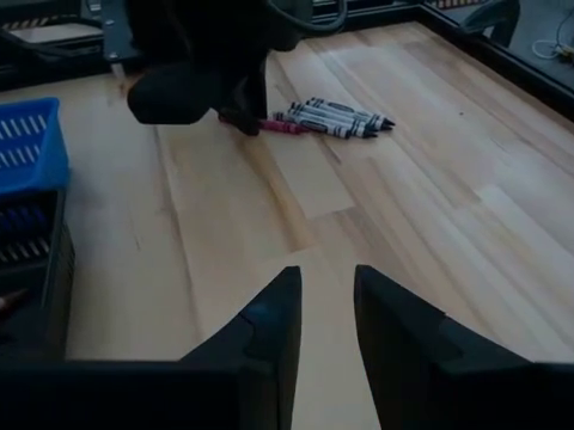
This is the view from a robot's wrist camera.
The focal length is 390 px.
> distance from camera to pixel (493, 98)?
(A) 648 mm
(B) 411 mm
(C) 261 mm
(B)
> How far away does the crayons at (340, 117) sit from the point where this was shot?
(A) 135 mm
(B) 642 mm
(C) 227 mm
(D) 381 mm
(D)
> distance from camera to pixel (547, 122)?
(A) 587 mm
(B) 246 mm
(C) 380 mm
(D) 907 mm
(C)
